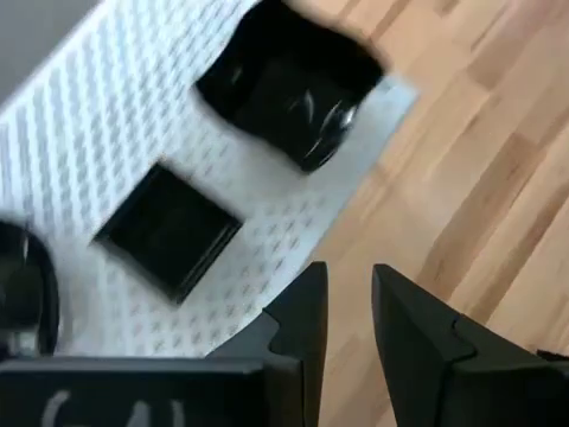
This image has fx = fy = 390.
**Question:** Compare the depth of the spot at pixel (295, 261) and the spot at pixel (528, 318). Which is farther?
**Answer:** The spot at pixel (528, 318).

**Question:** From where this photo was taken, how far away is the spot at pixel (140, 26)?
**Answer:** Around 27.3 cm.

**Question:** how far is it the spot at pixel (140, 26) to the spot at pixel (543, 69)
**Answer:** Around 41.4 cm.

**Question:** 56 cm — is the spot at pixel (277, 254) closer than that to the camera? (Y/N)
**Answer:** Y.

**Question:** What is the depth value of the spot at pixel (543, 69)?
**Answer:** Around 40.6 cm.

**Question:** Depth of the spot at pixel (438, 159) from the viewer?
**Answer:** Around 39.2 cm.

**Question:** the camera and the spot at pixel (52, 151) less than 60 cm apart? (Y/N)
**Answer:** Y.

